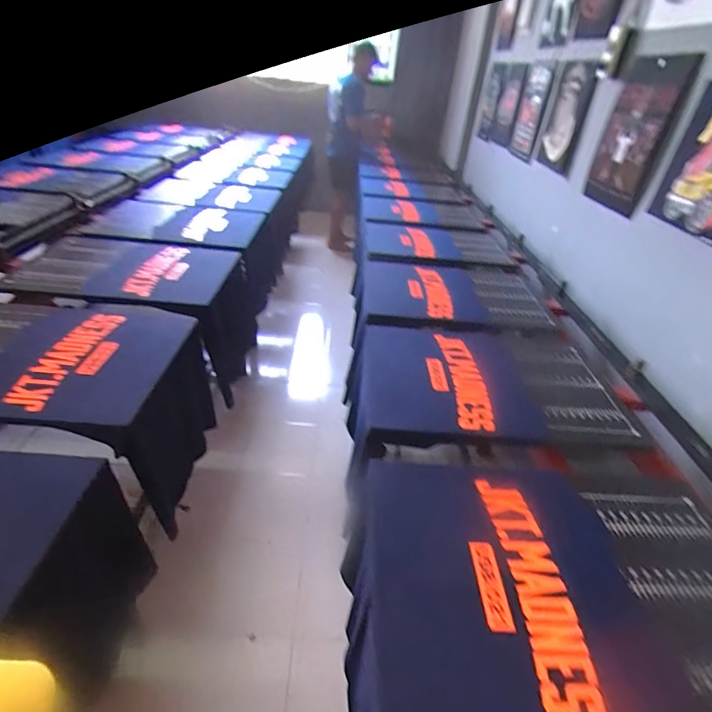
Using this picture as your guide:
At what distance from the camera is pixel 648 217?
3.790 feet

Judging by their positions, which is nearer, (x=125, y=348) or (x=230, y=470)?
(x=125, y=348)

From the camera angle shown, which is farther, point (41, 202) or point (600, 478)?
point (41, 202)

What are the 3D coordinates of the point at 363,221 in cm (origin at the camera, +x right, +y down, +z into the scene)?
(4.3, -70.1, 216.3)

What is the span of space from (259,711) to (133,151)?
91.53 inches

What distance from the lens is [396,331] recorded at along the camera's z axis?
1111 mm

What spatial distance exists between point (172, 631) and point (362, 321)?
103.2 centimetres

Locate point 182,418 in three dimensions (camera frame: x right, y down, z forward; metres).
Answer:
(-0.486, 0.175, 1.177)

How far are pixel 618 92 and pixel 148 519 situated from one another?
194.9 cm

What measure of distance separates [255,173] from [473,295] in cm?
151.7

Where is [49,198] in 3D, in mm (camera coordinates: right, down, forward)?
(-1131, -580, 1548)

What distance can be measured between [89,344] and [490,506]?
0.892 m

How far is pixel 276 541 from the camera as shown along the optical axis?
1432mm

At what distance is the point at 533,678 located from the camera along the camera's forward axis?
19.79 inches

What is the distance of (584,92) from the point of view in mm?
1463

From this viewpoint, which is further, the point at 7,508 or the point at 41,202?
the point at 41,202

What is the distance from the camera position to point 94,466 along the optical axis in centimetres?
68.2

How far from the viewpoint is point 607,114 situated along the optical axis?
1.293 meters

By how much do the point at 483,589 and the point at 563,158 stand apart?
1.532 metres

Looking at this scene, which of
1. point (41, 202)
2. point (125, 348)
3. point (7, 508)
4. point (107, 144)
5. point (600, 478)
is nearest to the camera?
point (7, 508)

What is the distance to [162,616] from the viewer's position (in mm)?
1209

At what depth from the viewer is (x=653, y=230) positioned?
1.152m

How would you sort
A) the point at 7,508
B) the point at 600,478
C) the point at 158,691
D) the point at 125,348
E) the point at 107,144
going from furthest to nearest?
1. the point at 107,144
2. the point at 158,691
3. the point at 125,348
4. the point at 600,478
5. the point at 7,508
